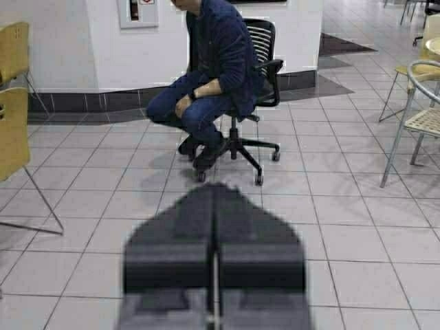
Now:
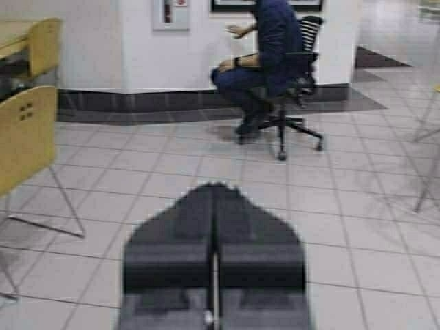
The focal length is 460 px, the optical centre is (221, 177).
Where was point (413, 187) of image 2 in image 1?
[380, 164]
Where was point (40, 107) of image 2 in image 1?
[12, 108]
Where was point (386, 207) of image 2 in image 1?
[353, 185]
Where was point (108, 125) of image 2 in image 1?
[81, 125]
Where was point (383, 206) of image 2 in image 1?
[351, 184]
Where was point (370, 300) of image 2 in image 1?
[340, 271]
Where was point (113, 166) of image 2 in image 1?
[88, 164]
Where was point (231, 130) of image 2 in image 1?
hidden
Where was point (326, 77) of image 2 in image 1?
[293, 67]
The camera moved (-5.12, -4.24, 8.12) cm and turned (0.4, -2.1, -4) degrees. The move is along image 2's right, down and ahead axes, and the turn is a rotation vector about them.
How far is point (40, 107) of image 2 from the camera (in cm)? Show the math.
In image 1: (12, 108)
Lens distortion: small
Without the rotation = (12, 108) rotated by (-0.4, 2.1, 4) degrees = (37, 99)
Shift in y = 99 - 107 = -8 px, too small to triangulate
Depth by eye ~ 168.9 cm
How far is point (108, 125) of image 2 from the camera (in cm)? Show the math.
In image 1: (81, 125)
Lens distortion: small
Without the rotation = (81, 125) rotated by (-0.4, 2.1, 4) degrees = (103, 120)
Shift in x = 103 - 108 = -5 px, too small to triangulate
Depth by eye ~ 325.7 cm
